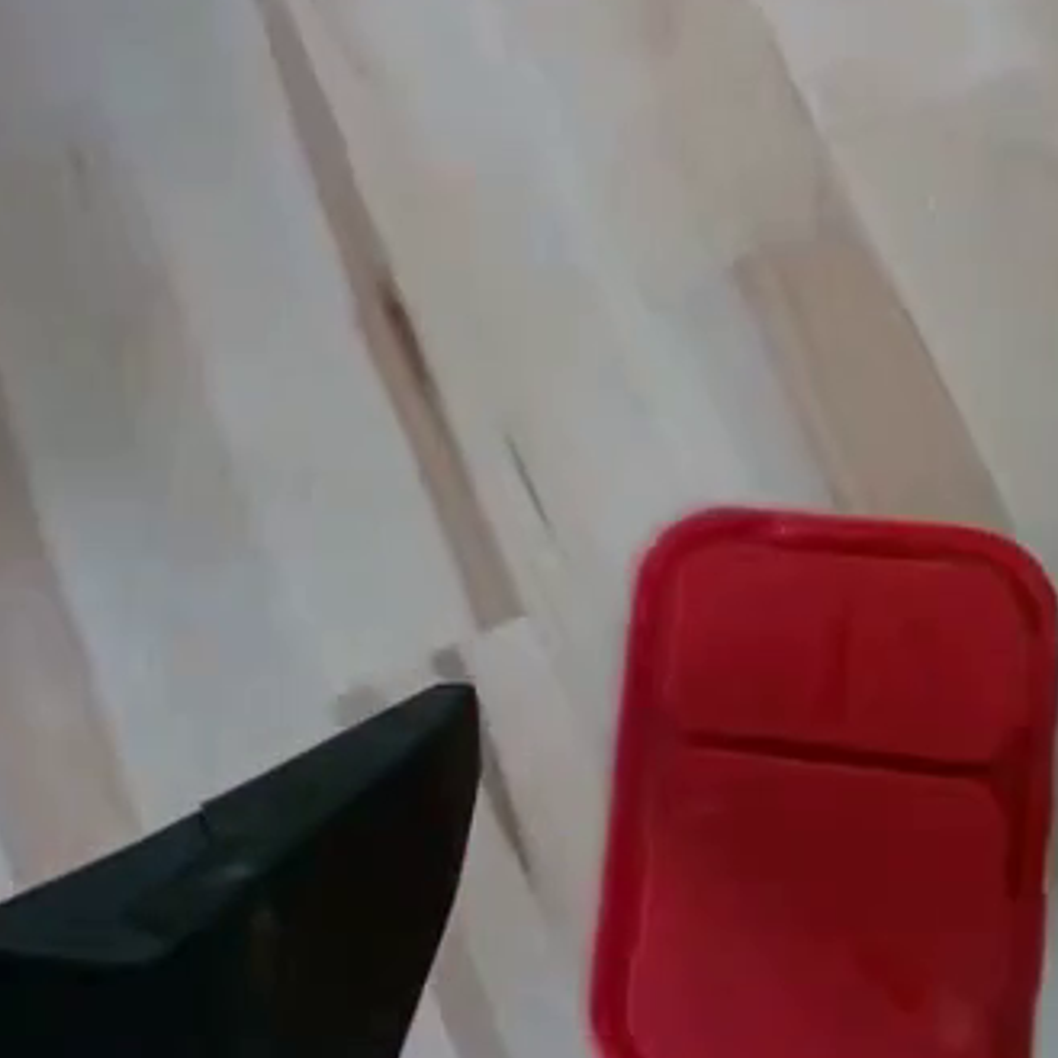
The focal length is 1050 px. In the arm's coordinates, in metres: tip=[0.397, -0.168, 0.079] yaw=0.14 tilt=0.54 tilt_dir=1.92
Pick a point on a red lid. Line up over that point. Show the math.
Red lid: pixel (821, 940)
Where the gripper would land: (786, 723)
Error right in the picture ≈ 0.003 m
Error up in the picture ≈ -0.023 m
Picture right, in the arm's axes = (cos(yaw), sin(yaw)) = (cos(0.14), sin(0.14)) = (0.990, 0.140)
Picture up, in the arm's axes = (-sin(yaw), cos(yaw)) = (-0.140, 0.990)
Move = error right × picture right + error up × picture up = 0.003 × (0.990, 0.140) + (-0.023) × (-0.140, 0.990) = (0.006, -0.022) m
New position = tip + move = (0.397, -0.168) + (0.006, -0.022) = (0.403, -0.190) m
Distance to move = √(0.006² + (-0.022)²) = 0.023 m
Lined up to begin with (within 0.02 m)? 0.023 ≥ 0.02, so no
